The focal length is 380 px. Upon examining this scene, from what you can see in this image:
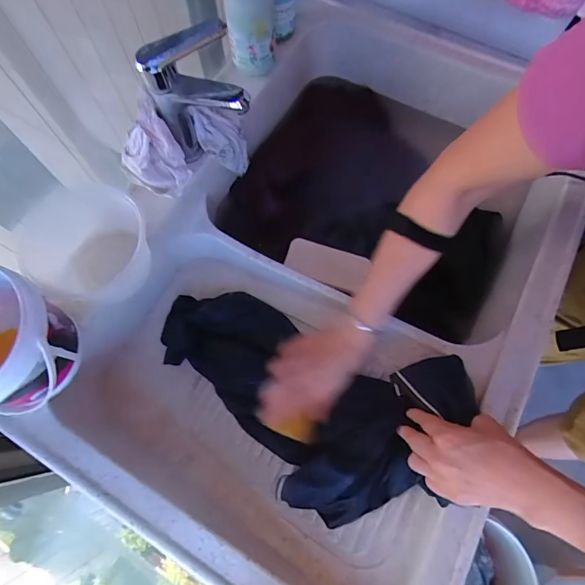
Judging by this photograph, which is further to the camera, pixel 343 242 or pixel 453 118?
pixel 453 118

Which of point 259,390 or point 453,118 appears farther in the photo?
point 453,118

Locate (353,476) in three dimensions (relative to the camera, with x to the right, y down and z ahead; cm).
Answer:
(6.8, 20.9, 44.7)

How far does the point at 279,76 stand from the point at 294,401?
0.581 m

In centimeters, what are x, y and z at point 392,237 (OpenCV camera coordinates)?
(11.8, -6.6, 45.7)

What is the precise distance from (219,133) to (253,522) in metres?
0.539

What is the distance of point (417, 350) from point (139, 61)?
1.629 ft

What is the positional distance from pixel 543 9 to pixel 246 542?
850 millimetres

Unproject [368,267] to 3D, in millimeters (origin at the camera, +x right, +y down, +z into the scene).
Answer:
(125, -43, 643)

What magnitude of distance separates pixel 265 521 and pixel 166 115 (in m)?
0.534

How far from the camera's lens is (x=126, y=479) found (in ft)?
1.424

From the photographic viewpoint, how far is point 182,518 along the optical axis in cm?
42.5

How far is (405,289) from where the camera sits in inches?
18.64

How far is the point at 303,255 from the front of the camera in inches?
25.42

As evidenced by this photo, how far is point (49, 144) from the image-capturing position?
0.601 meters

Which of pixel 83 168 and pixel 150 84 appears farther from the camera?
pixel 83 168

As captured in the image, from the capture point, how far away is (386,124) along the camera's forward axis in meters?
0.738

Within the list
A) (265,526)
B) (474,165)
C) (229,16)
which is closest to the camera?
(474,165)

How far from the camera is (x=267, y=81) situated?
61.4 cm

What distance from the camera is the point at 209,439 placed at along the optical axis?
0.546m

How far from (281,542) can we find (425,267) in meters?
0.376

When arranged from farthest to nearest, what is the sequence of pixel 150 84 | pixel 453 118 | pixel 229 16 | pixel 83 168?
pixel 453 118, pixel 83 168, pixel 229 16, pixel 150 84

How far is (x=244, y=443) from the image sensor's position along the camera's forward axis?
52.9 cm
